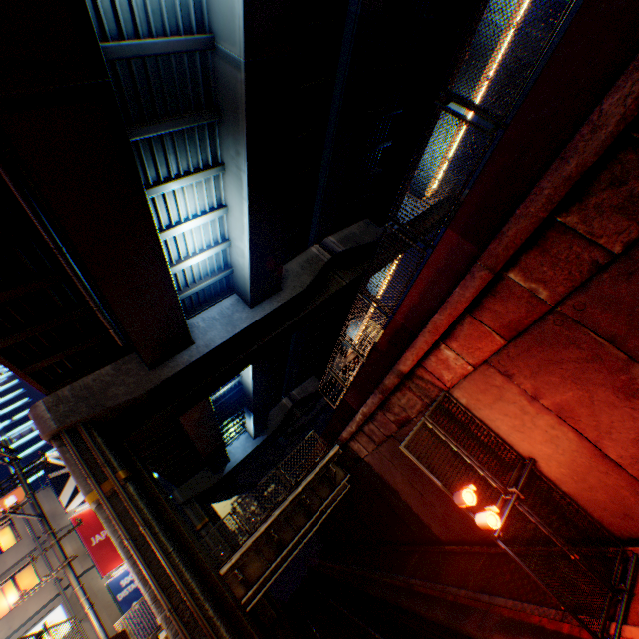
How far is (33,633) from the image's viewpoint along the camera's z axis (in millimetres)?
8102

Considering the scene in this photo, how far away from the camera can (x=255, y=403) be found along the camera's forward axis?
28.7 metres

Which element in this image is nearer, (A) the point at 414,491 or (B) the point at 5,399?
(A) the point at 414,491

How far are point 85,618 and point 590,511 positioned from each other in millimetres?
24981

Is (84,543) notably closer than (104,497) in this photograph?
No

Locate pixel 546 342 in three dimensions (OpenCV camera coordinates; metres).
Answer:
(4.20, 0.43, 5.91)

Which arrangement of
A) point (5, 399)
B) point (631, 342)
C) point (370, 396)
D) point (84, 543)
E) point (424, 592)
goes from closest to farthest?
point (631, 342) → point (370, 396) → point (424, 592) → point (84, 543) → point (5, 399)

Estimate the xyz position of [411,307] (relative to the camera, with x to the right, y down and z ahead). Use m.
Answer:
(2.33, -0.31, 8.05)

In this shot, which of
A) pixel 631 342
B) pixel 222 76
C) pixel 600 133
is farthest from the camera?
pixel 222 76

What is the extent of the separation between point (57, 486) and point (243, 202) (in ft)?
76.5

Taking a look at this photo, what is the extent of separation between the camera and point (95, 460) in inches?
477

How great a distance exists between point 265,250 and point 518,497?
1213cm

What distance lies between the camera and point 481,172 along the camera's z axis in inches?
210

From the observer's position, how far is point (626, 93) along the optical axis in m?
3.55

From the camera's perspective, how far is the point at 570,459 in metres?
6.89

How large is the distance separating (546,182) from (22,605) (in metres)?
29.5

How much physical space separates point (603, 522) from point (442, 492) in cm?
511

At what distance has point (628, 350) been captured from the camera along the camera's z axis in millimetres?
5039

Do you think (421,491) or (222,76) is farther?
(421,491)

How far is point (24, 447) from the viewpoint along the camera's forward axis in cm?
4538

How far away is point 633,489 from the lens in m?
6.23

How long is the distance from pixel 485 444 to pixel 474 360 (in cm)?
289

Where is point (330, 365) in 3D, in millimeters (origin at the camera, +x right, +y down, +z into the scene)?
(481, 1946, 13391)
